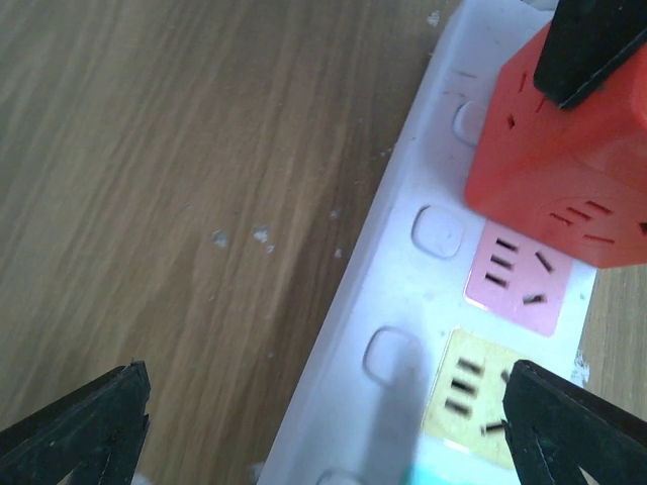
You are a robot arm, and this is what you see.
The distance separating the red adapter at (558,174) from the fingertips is 77 mm.
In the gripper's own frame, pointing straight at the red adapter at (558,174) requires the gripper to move up.
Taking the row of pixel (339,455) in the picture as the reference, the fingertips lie above it.
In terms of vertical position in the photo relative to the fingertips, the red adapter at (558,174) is further up.
